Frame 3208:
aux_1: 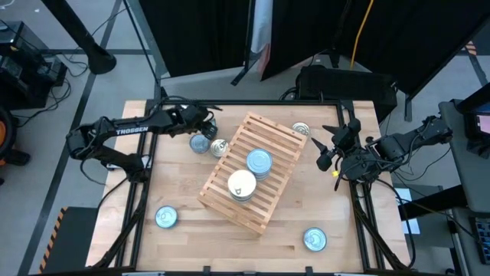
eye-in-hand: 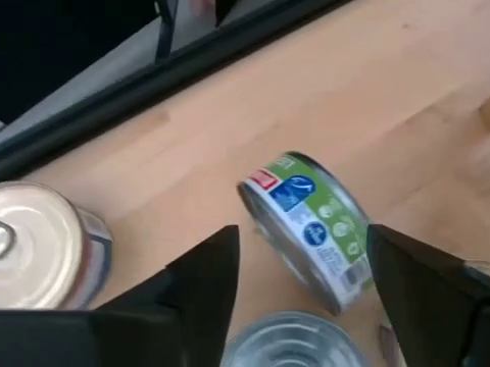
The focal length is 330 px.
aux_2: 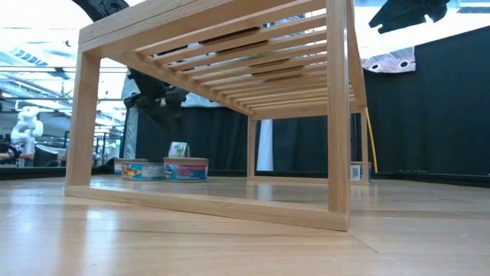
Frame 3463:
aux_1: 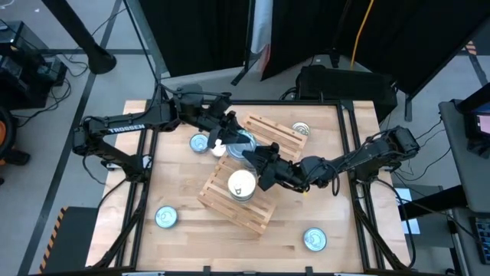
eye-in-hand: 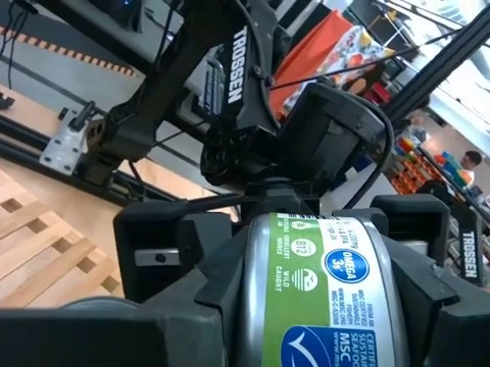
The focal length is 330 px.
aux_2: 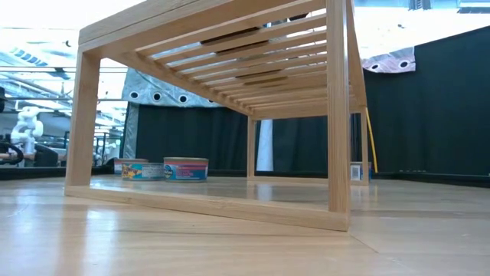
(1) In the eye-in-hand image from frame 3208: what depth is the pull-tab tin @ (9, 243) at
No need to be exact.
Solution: 8 inches
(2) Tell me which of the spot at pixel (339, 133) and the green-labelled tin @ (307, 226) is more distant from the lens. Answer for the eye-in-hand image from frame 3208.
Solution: The spot at pixel (339, 133)
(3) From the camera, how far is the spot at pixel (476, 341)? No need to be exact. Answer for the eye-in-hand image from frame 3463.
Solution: 2 inches
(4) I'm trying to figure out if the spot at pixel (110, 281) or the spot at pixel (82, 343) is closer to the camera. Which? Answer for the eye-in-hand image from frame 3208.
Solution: The spot at pixel (82, 343)
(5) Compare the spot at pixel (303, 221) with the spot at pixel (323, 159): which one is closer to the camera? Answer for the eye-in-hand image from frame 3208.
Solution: The spot at pixel (303, 221)
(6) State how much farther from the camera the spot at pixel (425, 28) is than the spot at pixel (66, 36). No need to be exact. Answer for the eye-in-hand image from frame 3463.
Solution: 59 inches
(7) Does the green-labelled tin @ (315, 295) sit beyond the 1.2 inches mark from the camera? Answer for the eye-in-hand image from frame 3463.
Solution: Yes
